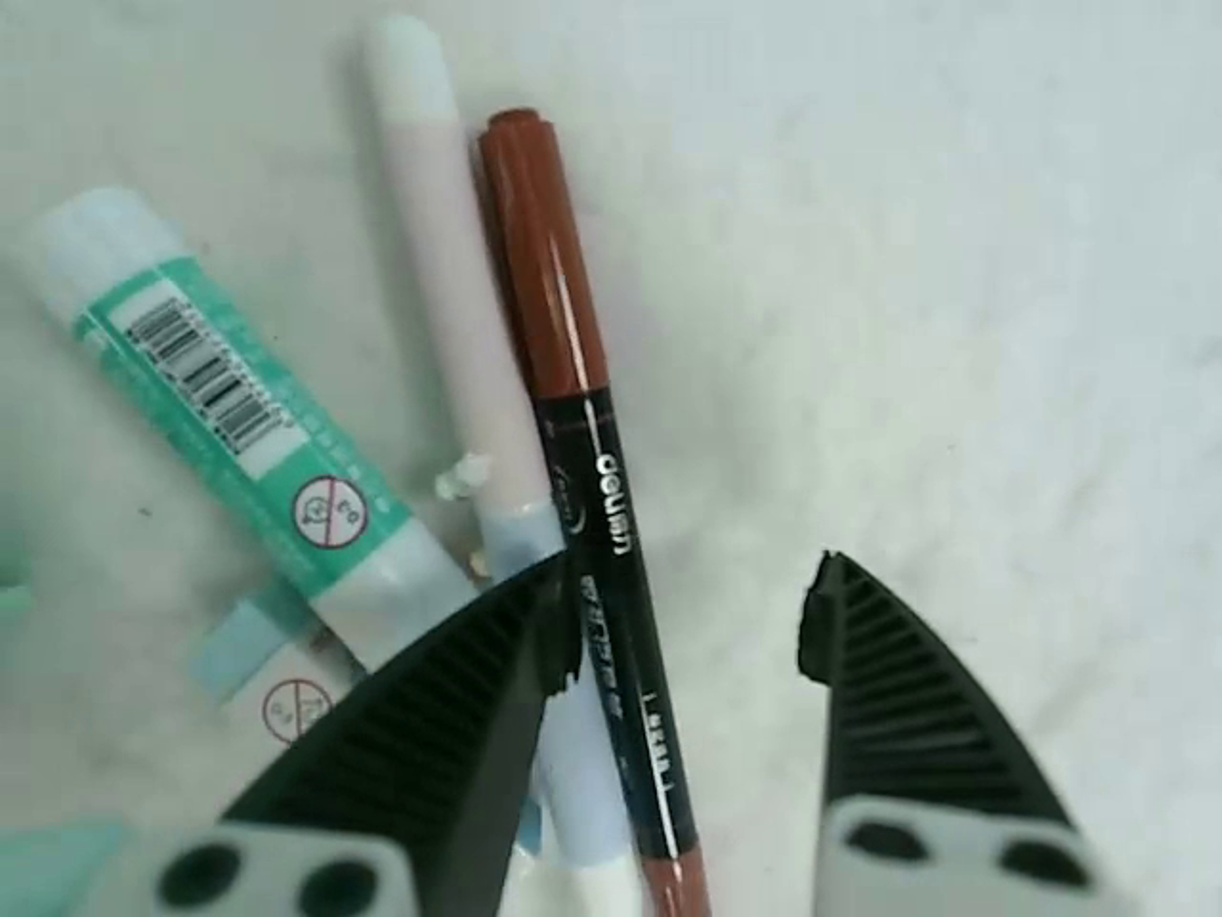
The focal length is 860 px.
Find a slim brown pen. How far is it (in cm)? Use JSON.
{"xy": [554, 323], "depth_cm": 13.0}
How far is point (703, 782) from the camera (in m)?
0.162
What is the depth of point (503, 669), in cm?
10.8
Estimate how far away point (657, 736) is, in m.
0.143
